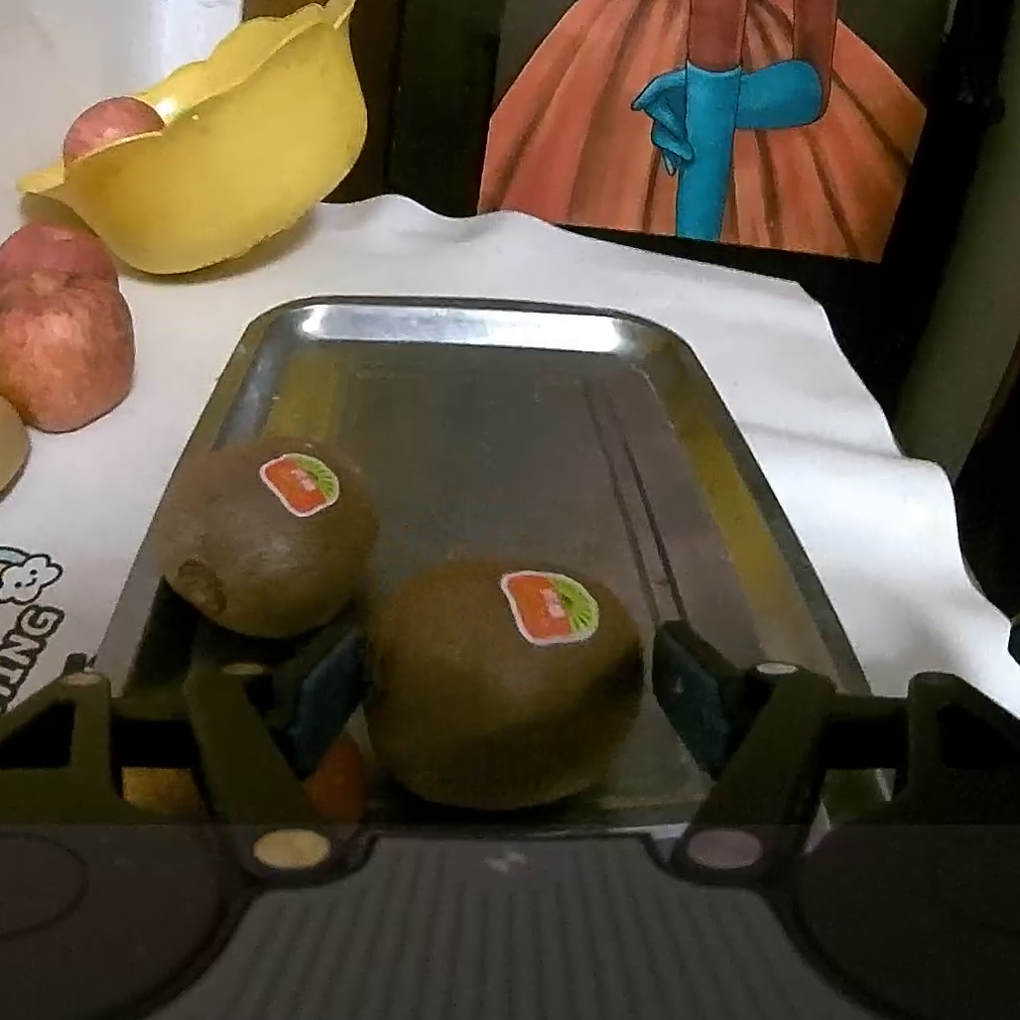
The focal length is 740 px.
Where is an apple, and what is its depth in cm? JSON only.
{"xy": [109, 127], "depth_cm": 34.5}
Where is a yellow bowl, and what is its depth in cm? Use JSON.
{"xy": [214, 165], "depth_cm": 31.7}
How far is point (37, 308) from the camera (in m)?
0.233
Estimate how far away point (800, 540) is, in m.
0.260
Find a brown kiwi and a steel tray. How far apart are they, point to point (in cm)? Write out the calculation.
Brown kiwi: pixel (502, 681), depth: about 12.9 cm
Steel tray: pixel (443, 310), depth: about 35.2 cm
Difference in the image plane: about 11.5 cm
Depth difference = 35.2 - 12.9 = 22.3 cm
Straight-line distance = sqrt(difference in the image plane^2 + depth difference^2) = sqrt(11.5^2 + 22.3^2) = 25.1 cm
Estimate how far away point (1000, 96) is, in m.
0.803
